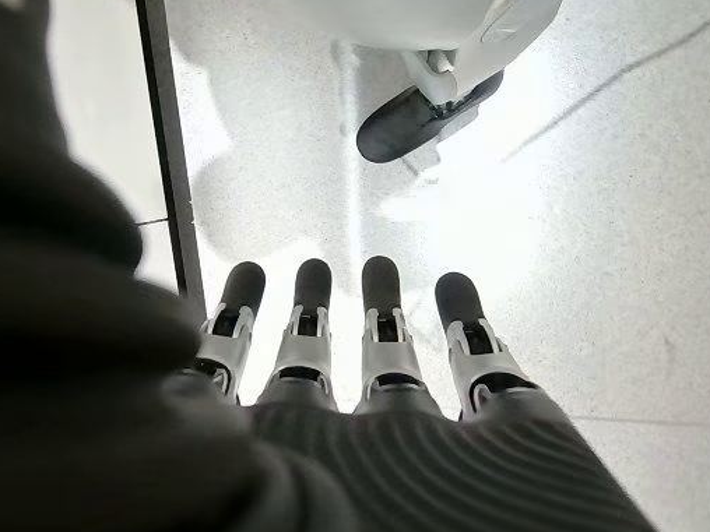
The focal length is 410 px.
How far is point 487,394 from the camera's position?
0.092 meters

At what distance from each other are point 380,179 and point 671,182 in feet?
1.072

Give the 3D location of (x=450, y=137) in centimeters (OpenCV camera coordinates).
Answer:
(11.6, -15.7, 52.9)

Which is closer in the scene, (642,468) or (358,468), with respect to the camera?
(358,468)

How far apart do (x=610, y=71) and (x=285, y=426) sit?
573 millimetres

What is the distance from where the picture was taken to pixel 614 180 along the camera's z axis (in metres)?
0.519

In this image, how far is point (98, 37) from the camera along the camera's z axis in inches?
16.18

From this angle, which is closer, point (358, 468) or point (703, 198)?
point (358, 468)

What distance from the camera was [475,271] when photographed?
0.557 m

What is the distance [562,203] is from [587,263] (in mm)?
81

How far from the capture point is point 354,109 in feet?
1.769

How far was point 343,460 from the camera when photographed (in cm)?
6.3

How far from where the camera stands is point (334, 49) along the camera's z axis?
1.734 ft

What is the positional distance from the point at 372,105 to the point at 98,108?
312 mm

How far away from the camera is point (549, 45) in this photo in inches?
19.63

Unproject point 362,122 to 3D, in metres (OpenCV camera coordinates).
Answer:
(0.009, -0.184, 0.541)

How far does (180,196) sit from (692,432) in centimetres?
73.1

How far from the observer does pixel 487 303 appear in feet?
1.852

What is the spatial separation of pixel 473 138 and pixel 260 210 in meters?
0.289

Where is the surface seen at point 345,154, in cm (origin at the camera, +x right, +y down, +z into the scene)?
(-1.2, -14.7, 55.1)
